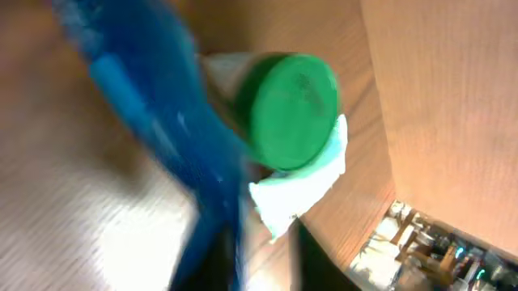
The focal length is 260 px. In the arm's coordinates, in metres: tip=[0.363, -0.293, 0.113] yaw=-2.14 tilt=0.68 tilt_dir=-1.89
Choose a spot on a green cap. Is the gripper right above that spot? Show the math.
Green cap: at (286, 99)
Going straight down, the gripper lands at: (151, 155)
Gap right in the picture ≈ 0.049 m
Gap up in the picture ≈ 0.044 m
Picture right, in the arm's axes = (cos(yaw), sin(yaw)) = (cos(-2.14), sin(-2.14)) = (-0.539, -0.842)
Picture up, in the arm's axes = (-sin(yaw), cos(yaw)) = (0.842, -0.539)
Move = gap right × picture right + gap up × picture up = 0.049 × (-0.539, -0.842) + 0.044 × (0.842, -0.539) = (0.011, -0.065) m
New position = tip + move = (0.363, -0.293) + (0.011, -0.065) = (0.374, -0.358) m
Distance to move = √(0.011² + (-0.065)²) = 0.066 m
Lined up (within 0.02 m)? 0.066 ≥ 0.02, so no
